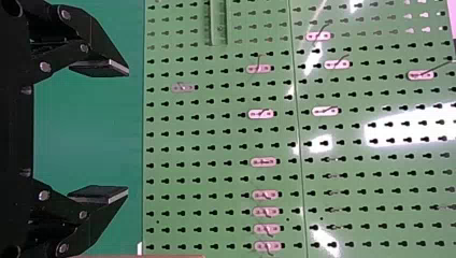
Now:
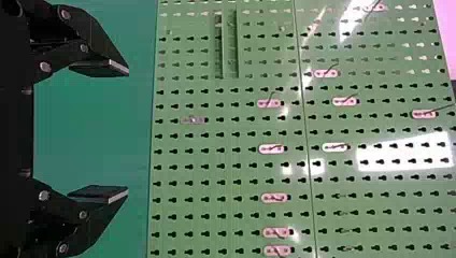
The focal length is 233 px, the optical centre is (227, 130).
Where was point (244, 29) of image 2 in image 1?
out of view
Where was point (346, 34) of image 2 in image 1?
out of view
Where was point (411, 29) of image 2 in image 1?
out of view
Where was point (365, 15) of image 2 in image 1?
out of view
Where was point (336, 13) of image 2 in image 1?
out of view
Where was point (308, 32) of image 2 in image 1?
out of view
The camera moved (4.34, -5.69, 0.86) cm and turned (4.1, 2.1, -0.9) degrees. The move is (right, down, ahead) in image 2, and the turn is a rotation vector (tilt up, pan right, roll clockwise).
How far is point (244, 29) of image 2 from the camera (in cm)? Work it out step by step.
Same point in image 1: out of view, so can't triangulate
Depth by eye: about 82.6 cm
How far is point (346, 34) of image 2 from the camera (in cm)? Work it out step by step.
Same point in image 1: out of view, so can't triangulate
Depth by eye: about 82.3 cm
